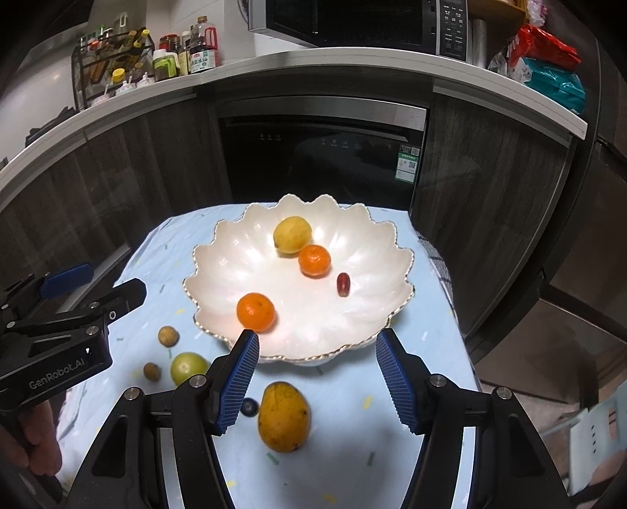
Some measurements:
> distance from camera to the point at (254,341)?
I'd estimate 11.1 centimetres.
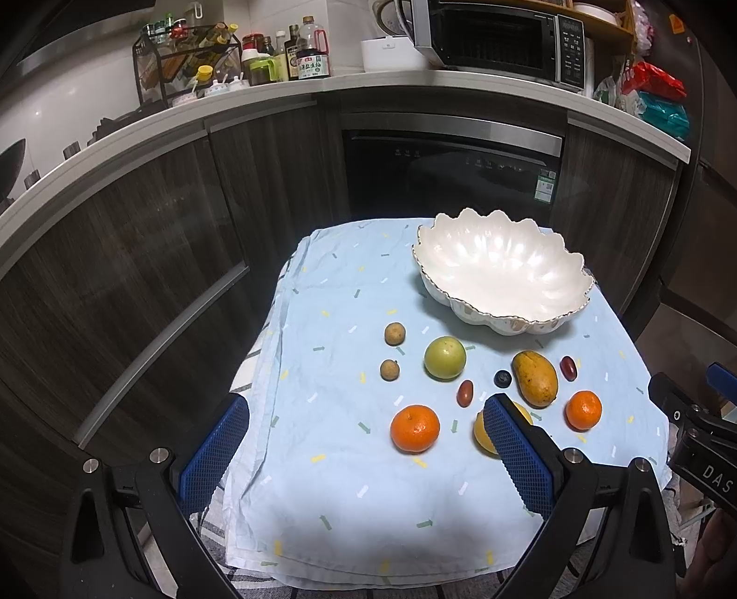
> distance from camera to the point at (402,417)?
I'd estimate 24.5 centimetres.
